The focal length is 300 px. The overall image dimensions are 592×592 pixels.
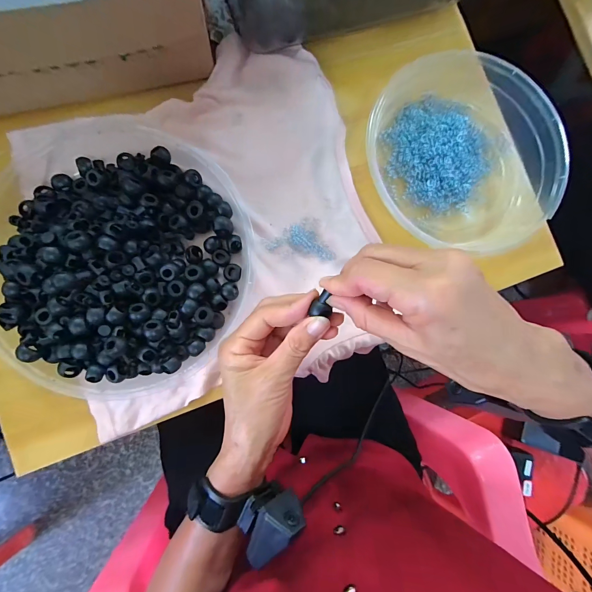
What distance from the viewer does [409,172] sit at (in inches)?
12.61

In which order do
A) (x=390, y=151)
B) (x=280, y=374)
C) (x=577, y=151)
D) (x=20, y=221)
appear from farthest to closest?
(x=577, y=151), (x=390, y=151), (x=20, y=221), (x=280, y=374)

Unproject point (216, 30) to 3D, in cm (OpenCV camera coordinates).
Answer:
(-8.3, -27.6, 31.3)

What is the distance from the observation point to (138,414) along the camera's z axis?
0.273 metres

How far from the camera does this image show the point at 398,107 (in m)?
0.335

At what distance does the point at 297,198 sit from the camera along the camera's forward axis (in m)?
0.311

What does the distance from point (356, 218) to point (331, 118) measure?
0.108m

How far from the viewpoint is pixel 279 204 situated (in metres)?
0.309

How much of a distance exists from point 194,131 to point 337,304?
0.768ft

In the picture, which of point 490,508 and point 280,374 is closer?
point 280,374

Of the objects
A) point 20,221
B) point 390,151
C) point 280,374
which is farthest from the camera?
point 390,151

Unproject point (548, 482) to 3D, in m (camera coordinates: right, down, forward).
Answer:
(0.525, 0.389, 0.629)

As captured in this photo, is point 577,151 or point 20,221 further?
point 577,151

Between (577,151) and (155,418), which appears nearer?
(155,418)

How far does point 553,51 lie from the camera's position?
62.0 cm

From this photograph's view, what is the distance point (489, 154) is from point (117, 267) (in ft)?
1.318

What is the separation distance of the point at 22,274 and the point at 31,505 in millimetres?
824

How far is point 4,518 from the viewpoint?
68.6 centimetres

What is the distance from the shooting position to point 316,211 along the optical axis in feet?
1.024

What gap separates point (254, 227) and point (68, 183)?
0.177 m

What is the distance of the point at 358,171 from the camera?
1.100 feet

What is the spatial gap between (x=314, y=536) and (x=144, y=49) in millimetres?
456

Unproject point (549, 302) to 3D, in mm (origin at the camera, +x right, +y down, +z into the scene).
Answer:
(550, 15, 664)
